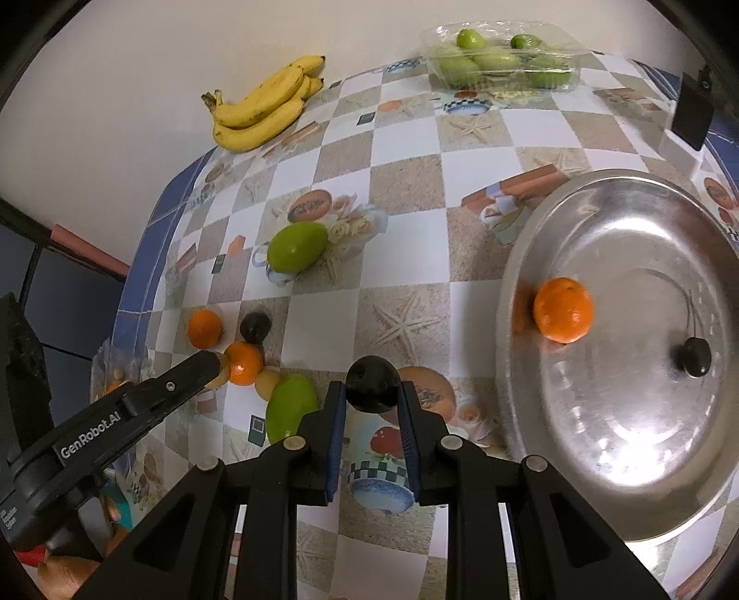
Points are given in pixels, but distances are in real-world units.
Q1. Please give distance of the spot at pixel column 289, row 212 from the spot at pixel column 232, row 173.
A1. 20.1cm.

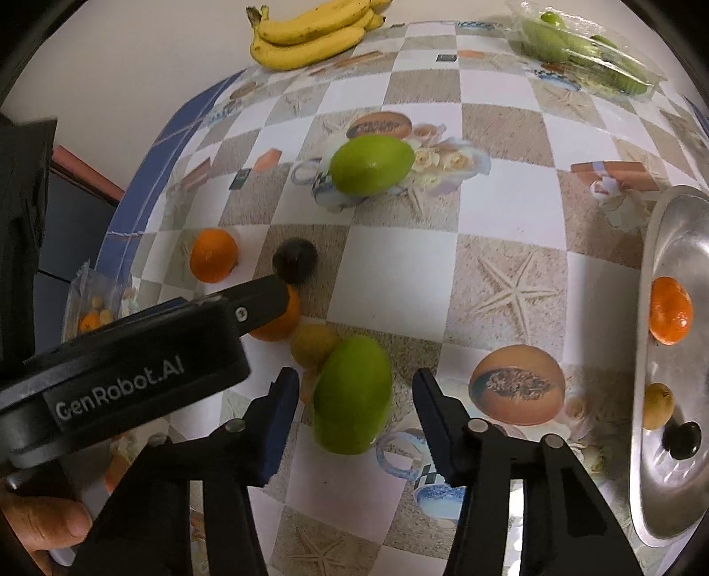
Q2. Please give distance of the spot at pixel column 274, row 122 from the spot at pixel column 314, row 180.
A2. 11.7cm.

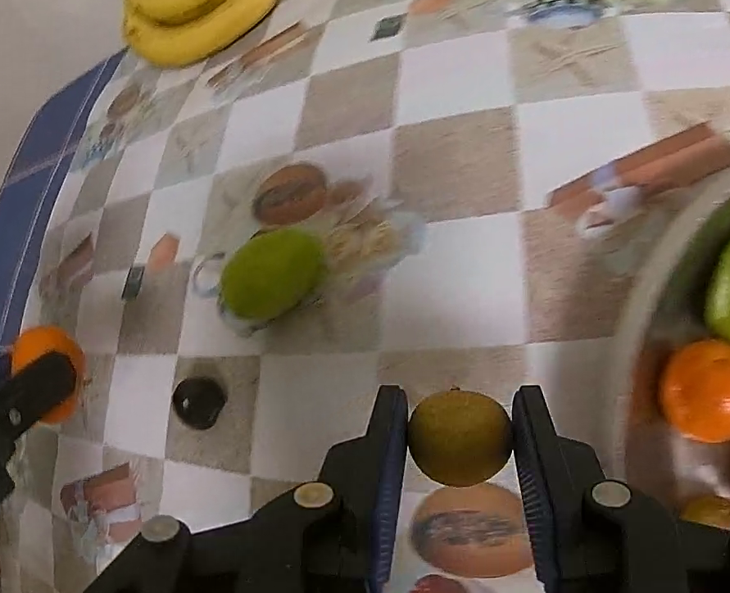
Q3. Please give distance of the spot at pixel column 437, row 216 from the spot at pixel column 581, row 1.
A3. 16.2cm.

